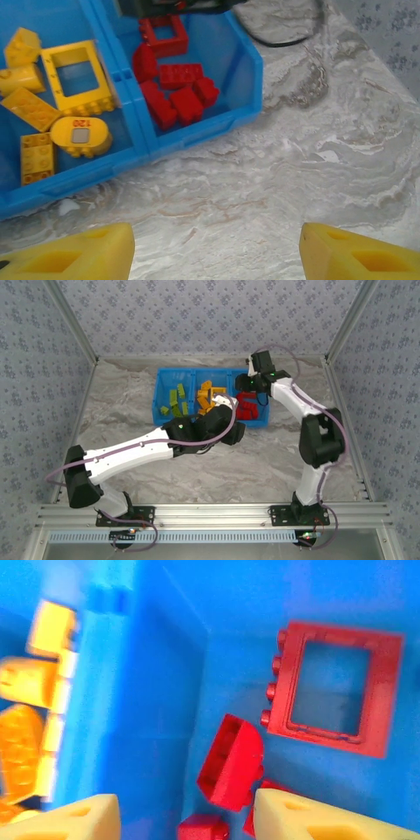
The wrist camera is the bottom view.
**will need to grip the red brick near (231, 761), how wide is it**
3.4 cm

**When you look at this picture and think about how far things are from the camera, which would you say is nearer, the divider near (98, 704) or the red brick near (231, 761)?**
the divider

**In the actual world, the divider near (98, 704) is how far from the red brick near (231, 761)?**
8.6 cm

